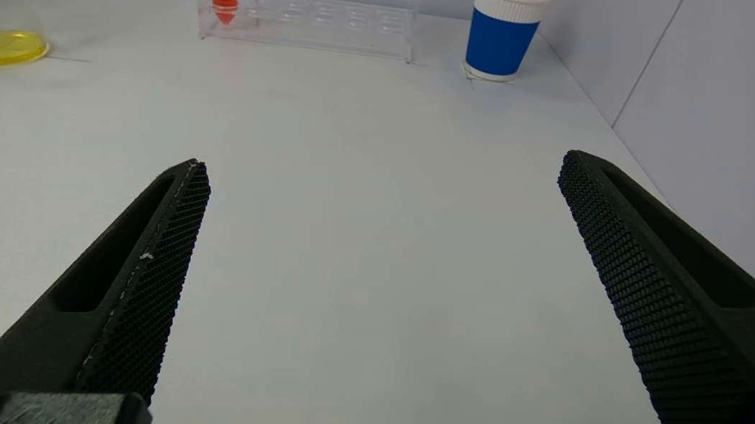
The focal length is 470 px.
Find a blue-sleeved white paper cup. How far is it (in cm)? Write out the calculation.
Pixel: (508, 16)
Edges: (471, 24), (533, 34)
Size in the image = √((533 - 471)² + (34 - 24)²) = 63 px
Physical size ≈ 6.3 cm
Depth = focal length · physical size / size in the image = 470 · 6.3 / 63 = 47.0 cm
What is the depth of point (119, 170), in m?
0.324
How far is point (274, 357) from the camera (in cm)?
22.8
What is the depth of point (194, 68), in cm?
45.5
